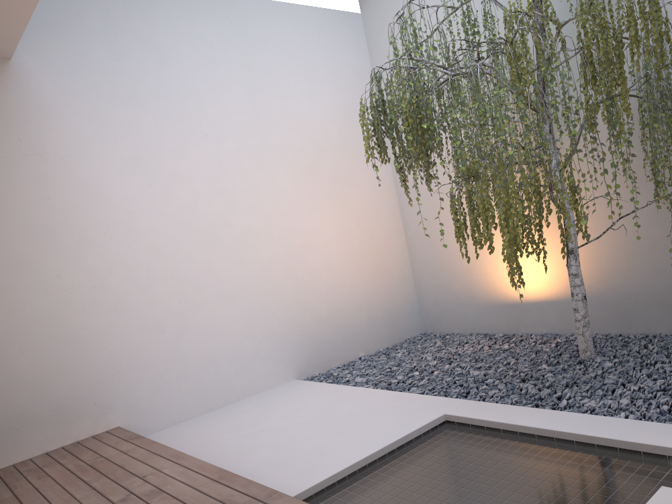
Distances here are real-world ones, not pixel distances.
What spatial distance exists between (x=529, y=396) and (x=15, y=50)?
3.90 metres

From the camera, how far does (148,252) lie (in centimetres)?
458

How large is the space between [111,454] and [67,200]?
171 centimetres

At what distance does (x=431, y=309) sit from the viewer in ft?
18.7

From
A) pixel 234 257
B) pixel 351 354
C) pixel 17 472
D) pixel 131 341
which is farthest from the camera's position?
pixel 351 354

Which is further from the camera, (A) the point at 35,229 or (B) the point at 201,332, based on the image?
(B) the point at 201,332

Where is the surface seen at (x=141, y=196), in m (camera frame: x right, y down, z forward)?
(-1.34, -0.38, 4.60)

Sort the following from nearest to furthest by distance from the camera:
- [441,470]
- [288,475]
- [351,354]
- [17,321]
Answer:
1. [441,470]
2. [288,475]
3. [17,321]
4. [351,354]

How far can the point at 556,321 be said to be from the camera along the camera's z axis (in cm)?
438

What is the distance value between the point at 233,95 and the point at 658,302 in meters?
3.73

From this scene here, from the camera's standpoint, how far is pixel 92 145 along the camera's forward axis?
4479 mm

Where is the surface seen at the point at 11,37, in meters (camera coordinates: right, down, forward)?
(-1.81, -1.22, 3.97)

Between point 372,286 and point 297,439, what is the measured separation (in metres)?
2.33

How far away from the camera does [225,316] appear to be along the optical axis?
481 cm

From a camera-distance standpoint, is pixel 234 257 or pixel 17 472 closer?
pixel 17 472

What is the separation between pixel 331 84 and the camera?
218 inches

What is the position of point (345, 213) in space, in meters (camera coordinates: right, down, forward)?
(0.09, -0.36, 5.48)

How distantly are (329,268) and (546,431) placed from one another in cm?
308

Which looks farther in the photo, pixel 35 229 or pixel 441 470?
pixel 35 229

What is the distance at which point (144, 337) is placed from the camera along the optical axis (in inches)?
177

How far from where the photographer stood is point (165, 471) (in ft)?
10.1

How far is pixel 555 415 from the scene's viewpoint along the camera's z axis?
2670 millimetres

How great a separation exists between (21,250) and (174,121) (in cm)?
133
